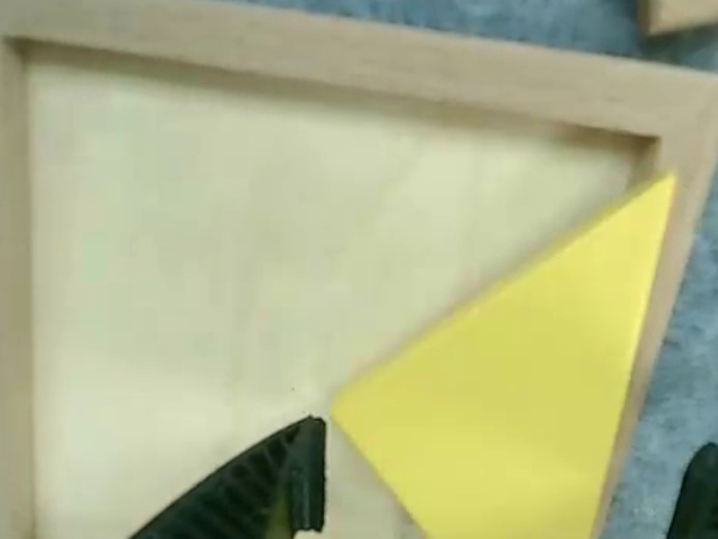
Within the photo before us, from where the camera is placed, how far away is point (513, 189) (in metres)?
0.119

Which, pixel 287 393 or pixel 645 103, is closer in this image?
pixel 645 103

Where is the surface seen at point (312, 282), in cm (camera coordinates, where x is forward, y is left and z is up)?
(12.7, 0.8, -0.2)

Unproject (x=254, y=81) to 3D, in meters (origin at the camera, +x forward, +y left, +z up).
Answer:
(0.118, 0.017, 0.031)

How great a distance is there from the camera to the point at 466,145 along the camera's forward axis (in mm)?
118

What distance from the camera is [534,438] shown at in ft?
0.393

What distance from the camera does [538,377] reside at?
4.60 inches

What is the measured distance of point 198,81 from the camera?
0.119 meters

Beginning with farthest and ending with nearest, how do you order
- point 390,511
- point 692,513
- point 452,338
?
point 390,511
point 452,338
point 692,513

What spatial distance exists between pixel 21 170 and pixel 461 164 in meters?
0.075

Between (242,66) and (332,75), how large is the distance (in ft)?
0.047

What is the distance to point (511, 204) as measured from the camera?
0.120 m

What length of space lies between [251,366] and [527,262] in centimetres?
5.4

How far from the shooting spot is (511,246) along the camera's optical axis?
122 mm

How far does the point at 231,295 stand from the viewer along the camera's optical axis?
0.129 meters

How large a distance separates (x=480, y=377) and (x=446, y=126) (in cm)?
4.3

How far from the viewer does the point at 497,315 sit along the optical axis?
116 millimetres

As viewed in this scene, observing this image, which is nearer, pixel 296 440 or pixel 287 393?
pixel 296 440

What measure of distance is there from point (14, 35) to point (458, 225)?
77mm

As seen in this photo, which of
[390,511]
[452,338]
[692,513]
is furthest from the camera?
[390,511]

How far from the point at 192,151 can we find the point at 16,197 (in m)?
0.031

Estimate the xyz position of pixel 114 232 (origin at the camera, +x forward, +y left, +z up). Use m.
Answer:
(0.127, 0.044, 0.006)
